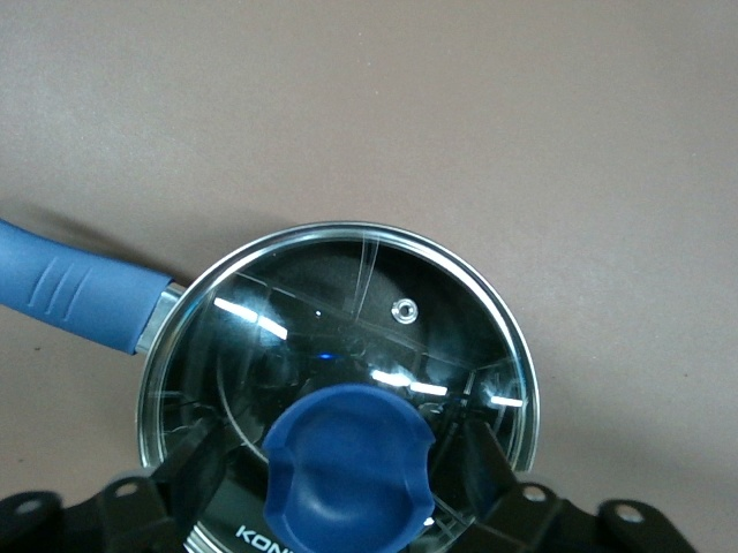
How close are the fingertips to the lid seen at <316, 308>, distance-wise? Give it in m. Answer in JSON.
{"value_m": 0.068}
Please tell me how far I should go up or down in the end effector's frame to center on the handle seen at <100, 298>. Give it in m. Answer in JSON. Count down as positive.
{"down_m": -0.053}
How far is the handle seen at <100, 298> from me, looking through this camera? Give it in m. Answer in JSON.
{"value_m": 0.182}
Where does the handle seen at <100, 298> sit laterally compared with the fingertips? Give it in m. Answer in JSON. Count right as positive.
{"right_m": -0.101}
